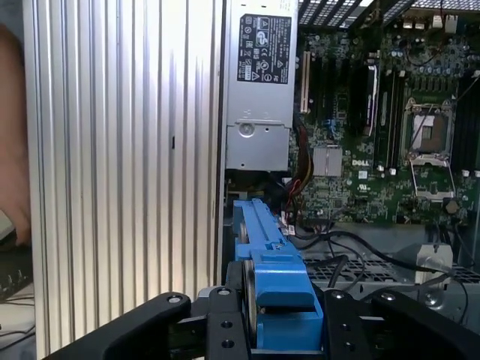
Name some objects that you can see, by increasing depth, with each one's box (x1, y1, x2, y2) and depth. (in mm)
black cable: [361, 273, 452, 302], 361 mm
green motherboard: [296, 32, 478, 224], 459 mm
black cable: [296, 230, 439, 273], 463 mm

